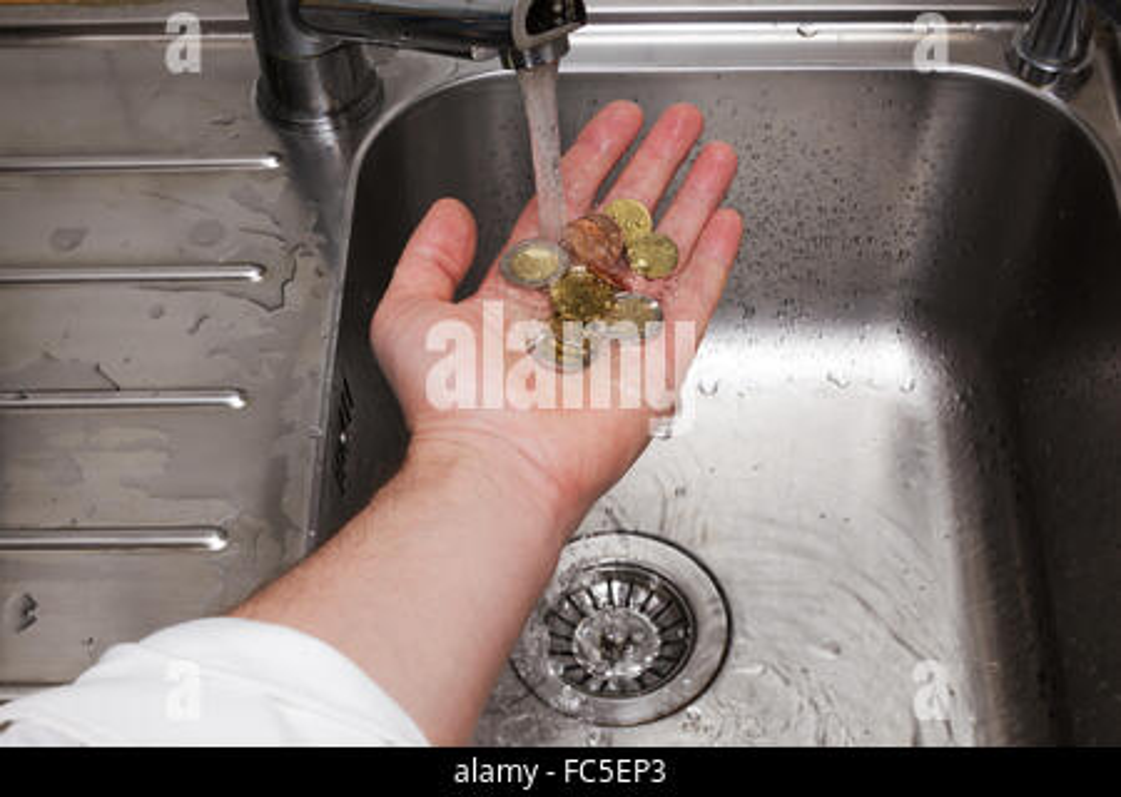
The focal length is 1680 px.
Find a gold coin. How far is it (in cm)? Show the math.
Position in the image: (534, 265)
Edges: (499, 267), (566, 260)
Apparent size = √((566 - 499)² + (267 - 260)²) = 67 px
Real size ≈ 2.6 cm
Distance = focal length · real size / apparent size = 1680 · 2.6 / 67 = 65.2 cm
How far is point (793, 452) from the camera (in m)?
0.716
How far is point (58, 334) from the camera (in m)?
0.628
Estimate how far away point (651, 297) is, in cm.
65.7
